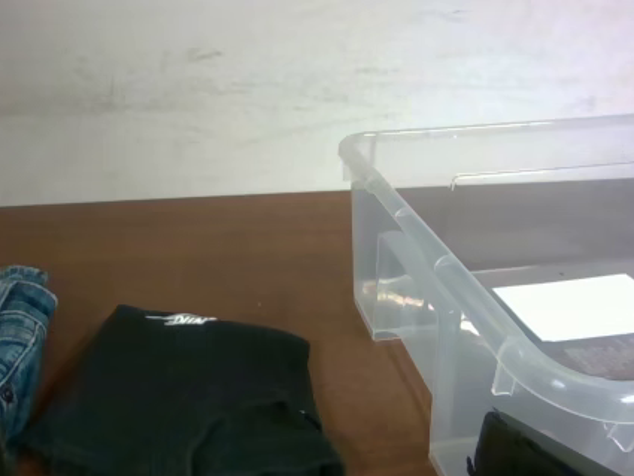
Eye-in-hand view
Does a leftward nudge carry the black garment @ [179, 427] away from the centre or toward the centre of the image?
away from the centre
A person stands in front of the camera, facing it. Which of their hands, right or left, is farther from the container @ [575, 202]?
right
